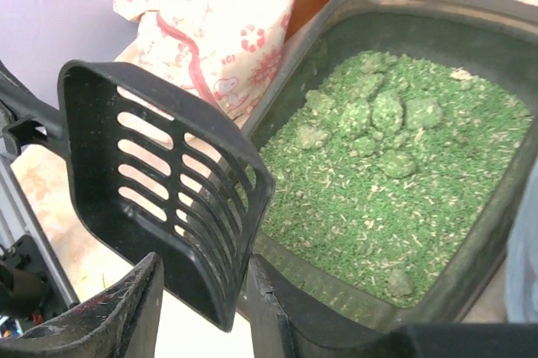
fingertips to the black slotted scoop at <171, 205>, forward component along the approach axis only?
~41 mm.
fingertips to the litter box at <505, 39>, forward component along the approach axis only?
~257 mm.
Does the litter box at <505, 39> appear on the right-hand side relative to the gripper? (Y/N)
Y.
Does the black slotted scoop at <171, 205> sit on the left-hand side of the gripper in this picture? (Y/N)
Y.
